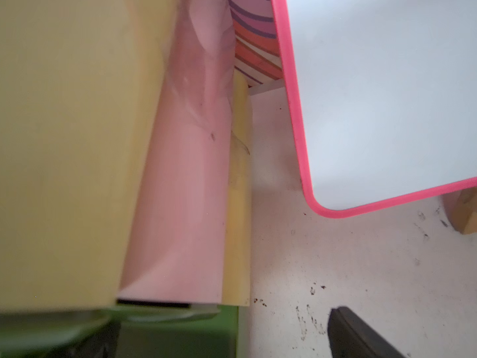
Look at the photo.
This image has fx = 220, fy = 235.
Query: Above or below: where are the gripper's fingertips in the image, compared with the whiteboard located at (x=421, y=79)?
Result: below
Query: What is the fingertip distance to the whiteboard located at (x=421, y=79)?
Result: 0.139m
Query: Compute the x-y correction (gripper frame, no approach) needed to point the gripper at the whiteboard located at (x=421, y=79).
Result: right 0.093m, then up 0.086m
